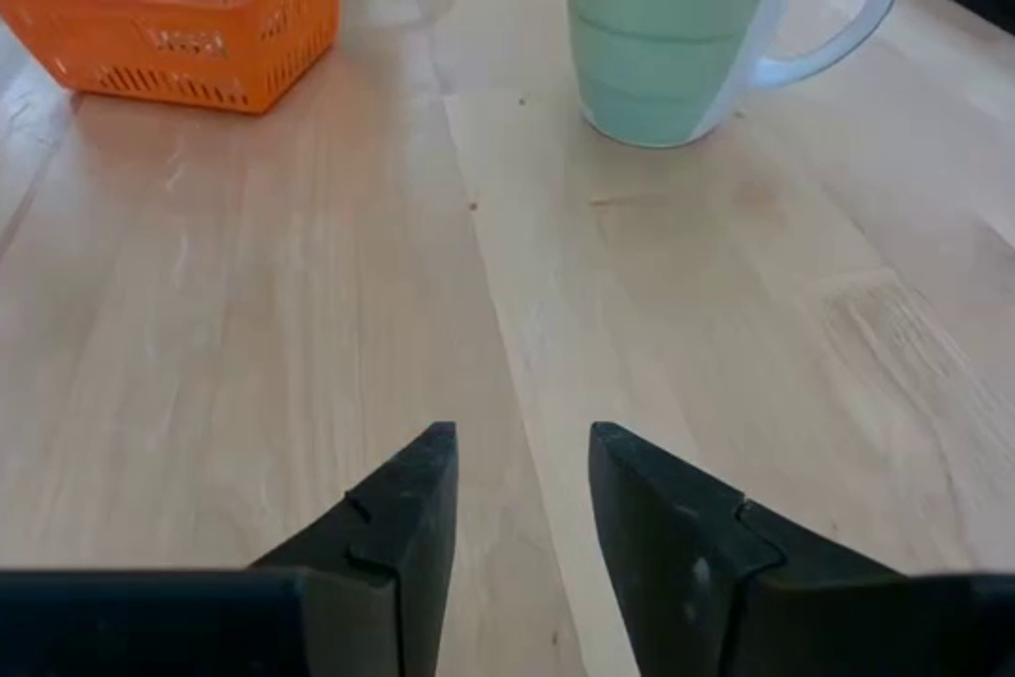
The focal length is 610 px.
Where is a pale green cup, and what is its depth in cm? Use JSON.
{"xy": [670, 53], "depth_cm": 22.4}
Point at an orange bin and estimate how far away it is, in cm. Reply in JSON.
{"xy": [202, 53], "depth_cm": 27.4}
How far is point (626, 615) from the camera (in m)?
0.09
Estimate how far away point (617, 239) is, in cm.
22.9
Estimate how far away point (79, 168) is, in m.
0.28
